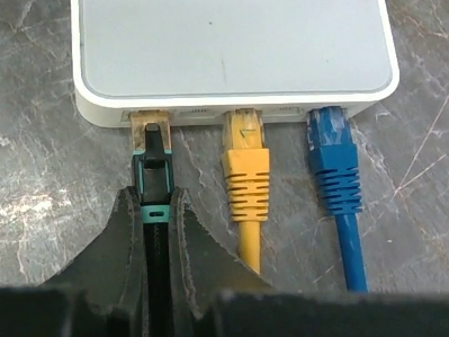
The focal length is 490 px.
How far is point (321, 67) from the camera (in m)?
0.152
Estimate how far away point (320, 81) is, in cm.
15.1
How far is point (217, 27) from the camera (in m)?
0.150
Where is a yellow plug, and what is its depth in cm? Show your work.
Pixel: (244, 157)
Edges: (227, 191), (268, 191)
Size in the image = 268 - 227 = 41 px
Physical size ≈ 1.2 cm
Distance from the camera = focal length × physical size / size in the image = 490 × 1.2 / 41 = 14.3 cm
